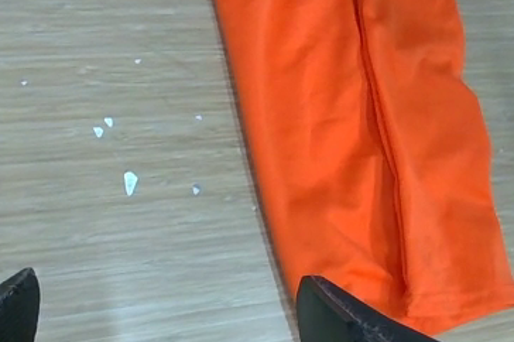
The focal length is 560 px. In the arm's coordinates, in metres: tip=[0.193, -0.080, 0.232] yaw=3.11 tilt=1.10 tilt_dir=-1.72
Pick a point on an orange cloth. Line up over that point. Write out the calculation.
Orange cloth: at (339, 14)
Spot straight below the gripper: (96, 312)
Offset right in the image ≈ 0.178 m
Offset up in the image ≈ 0.230 m
Image right, in the arm's axes = (cos(yaw), sin(yaw)) = (cos(3.11), sin(3.11)) = (-1.000, 0.032)
Image up, in the arm's axes = (-sin(yaw), cos(yaw)) = (-0.032, -1.000)
Move = offset right × image right + offset up × image up = 0.178 × (-1.000, 0.032) + 0.230 × (-0.032, -1.000) = (-0.185, -0.224) m
New position = tip + move = (0.193, -0.080) + (-0.185, -0.224) = (0.008, -0.304) m
Distance to move = √((-0.185)² + (-0.224)²) = 0.291 m
Lined up before the move (within 0.02 m)? 0.291 ≥ 0.02, so no
